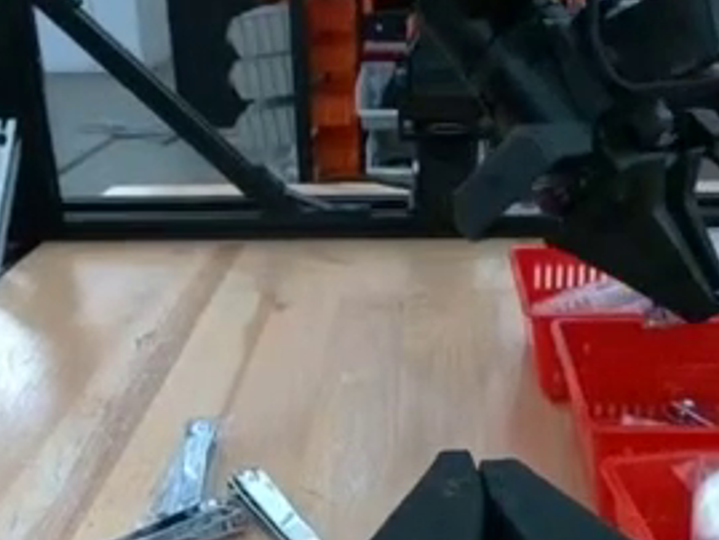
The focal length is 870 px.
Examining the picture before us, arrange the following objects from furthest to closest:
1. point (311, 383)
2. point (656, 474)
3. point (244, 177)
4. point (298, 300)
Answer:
point (244, 177)
point (298, 300)
point (311, 383)
point (656, 474)

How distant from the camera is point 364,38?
2492mm

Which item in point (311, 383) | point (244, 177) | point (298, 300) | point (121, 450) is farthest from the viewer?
point (244, 177)

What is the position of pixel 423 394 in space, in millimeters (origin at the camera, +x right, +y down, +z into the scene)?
(38, 72, 493)

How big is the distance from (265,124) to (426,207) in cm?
205.0

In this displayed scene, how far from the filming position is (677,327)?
44.9cm

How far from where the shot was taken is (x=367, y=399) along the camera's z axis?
48.9 centimetres

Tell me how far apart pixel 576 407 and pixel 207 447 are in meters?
0.187

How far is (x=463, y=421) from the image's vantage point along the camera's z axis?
18.17 inches

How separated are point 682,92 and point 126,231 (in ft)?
1.726

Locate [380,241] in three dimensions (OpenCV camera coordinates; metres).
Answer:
(0.019, -0.023, 0.742)

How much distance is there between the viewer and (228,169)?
0.756m

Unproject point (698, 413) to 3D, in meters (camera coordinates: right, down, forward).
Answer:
(0.184, 0.078, 0.456)

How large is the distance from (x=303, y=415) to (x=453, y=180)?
1.058ft

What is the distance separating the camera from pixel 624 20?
0.373 m

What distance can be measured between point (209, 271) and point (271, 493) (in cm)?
32.8

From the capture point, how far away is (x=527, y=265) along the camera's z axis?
0.547 meters

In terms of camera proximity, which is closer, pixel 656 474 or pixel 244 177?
pixel 656 474

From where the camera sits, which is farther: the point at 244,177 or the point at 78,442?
the point at 244,177

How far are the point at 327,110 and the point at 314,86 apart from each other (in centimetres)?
8.0

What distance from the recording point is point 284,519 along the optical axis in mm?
373

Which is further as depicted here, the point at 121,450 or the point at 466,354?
the point at 466,354

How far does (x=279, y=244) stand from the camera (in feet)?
2.462
